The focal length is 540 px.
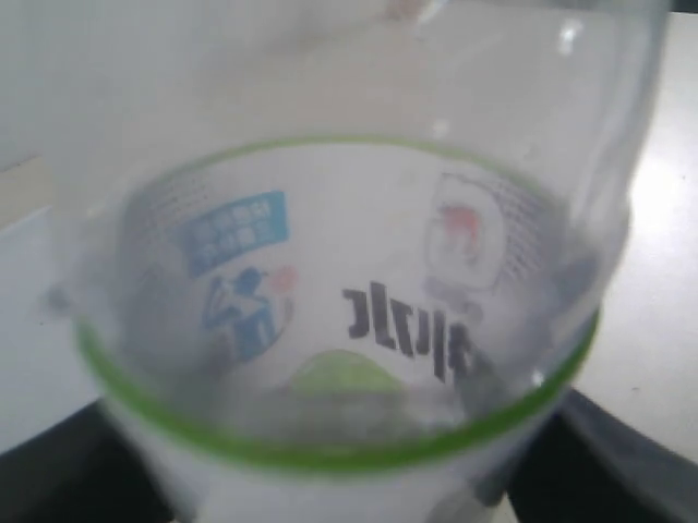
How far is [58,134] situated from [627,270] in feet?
1.492

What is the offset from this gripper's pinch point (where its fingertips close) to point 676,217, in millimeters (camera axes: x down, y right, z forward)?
(-44, 198, 209)

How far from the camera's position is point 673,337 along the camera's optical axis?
9.83 inches

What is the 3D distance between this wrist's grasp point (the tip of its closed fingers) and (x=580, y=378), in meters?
0.153

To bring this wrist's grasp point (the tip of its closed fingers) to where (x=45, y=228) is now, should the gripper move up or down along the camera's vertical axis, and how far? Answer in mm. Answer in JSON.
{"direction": "up", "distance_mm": 38}

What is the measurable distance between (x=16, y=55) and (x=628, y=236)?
456 mm

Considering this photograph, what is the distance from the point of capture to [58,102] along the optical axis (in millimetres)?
463

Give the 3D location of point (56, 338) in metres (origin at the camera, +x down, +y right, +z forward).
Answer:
(0.051, -0.147, 0.275)

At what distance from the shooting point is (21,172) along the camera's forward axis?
17.37 inches

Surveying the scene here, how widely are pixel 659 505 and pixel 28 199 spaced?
1.444 ft

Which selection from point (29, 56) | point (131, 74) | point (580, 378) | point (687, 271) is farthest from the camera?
point (131, 74)

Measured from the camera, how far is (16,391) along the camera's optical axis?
246 millimetres

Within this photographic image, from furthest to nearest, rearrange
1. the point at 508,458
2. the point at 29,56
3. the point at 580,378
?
the point at 29,56 → the point at 580,378 → the point at 508,458

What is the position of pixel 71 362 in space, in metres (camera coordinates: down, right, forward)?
(0.060, -0.132, 0.260)

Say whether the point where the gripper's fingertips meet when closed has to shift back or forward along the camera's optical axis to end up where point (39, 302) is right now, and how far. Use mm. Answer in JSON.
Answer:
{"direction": "forward", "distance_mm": 180}

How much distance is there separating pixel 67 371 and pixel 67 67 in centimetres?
30.9

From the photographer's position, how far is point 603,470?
7.1 cm

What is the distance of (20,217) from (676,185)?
44.8 cm

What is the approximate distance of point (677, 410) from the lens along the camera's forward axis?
0.713ft

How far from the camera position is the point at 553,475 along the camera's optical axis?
0.083 m

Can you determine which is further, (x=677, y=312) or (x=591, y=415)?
(x=677, y=312)

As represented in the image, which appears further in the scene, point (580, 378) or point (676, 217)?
point (676, 217)

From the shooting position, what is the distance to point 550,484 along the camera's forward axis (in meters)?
0.084

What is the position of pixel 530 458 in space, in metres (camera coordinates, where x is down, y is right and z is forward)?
(0.038, 0.031, 0.092)

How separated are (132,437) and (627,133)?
0.441 metres

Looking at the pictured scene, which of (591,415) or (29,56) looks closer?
(591,415)

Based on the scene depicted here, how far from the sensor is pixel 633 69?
509 millimetres
